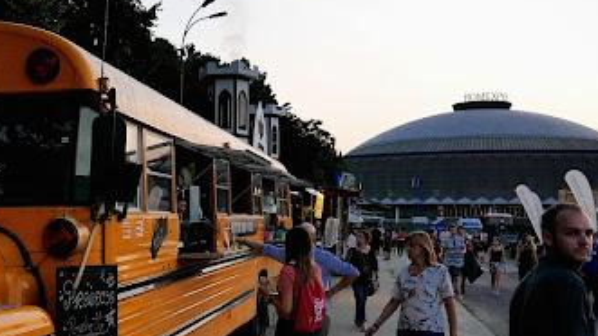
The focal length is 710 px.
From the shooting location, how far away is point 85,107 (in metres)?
3.59

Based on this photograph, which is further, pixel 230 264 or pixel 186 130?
pixel 230 264

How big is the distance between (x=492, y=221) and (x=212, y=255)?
4996 cm

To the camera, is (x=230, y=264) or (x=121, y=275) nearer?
(x=121, y=275)

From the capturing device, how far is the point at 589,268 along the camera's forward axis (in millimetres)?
11229

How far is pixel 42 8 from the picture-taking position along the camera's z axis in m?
12.0

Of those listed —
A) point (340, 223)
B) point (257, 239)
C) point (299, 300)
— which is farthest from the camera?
point (340, 223)

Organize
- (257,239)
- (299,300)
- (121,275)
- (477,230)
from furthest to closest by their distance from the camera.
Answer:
(477,230) > (257,239) > (299,300) > (121,275)

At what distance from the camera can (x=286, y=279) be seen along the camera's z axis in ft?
16.4

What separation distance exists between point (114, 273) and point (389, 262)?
29.7 metres

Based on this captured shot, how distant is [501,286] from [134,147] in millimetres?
18435

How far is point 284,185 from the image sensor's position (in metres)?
11.1

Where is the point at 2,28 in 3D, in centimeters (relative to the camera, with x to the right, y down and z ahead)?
(-151, -72, 351)

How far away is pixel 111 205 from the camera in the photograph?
3482mm

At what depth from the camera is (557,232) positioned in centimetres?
304

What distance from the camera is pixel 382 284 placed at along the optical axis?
21.1m

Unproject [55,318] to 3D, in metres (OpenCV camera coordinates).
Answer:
(-1.14, 0.71, 3.19)

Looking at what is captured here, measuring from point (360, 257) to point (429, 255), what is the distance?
17.5 feet

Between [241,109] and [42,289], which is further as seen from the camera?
[241,109]

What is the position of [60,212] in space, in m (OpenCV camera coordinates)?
(-1.19, 0.22, 3.43)

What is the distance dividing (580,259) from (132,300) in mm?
2400

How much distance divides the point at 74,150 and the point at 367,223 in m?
60.9

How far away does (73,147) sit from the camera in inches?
139
